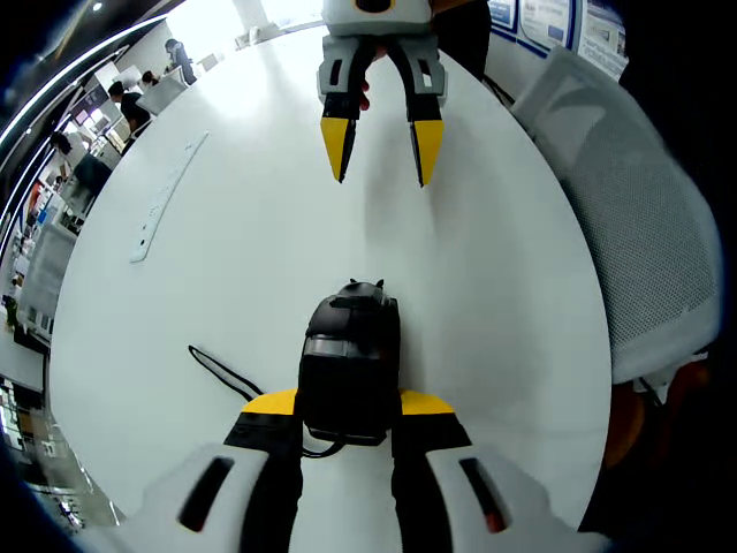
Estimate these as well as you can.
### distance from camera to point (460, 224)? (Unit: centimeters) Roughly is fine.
21

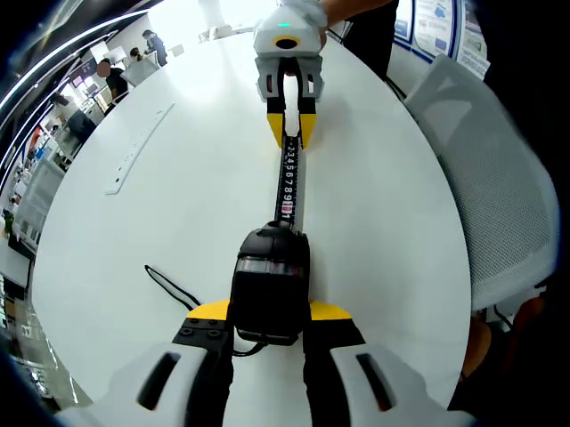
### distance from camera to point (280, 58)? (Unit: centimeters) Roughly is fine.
18

